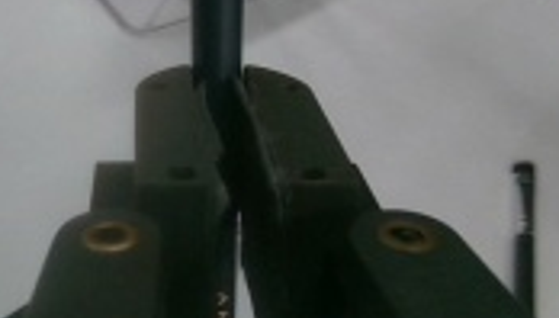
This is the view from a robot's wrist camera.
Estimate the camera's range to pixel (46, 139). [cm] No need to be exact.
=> Somewhere near 21 cm.
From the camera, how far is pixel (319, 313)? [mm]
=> Looks like 78 mm.
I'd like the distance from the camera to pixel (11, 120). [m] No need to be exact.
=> I'd say 0.21 m.
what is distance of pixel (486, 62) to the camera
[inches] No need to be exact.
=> The depth is 16 in.
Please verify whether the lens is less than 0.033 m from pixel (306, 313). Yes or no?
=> No
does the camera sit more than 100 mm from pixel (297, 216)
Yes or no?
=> No
